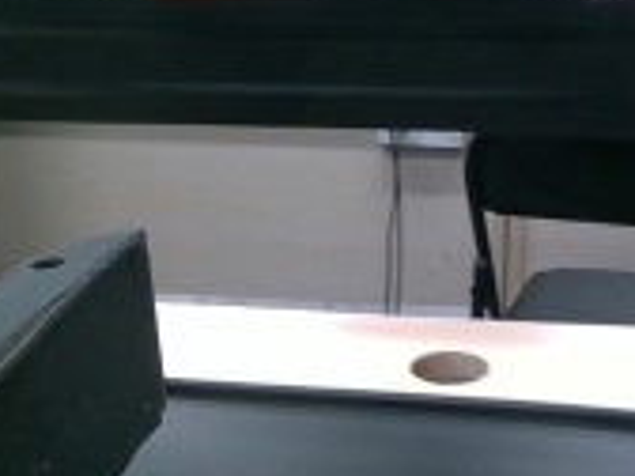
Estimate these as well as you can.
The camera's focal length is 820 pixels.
Point [308, 209] appears at a camera distance of 1.71 metres.
The scene depth at point [141, 175] is 1.81 metres.
The 3D distance between point [255, 451] and point [425, 409] comes to 0.09 metres.
The range from the camera to point [599, 164] is 0.96 metres.
From the lens, point [451, 236] is about 1.64 metres away.
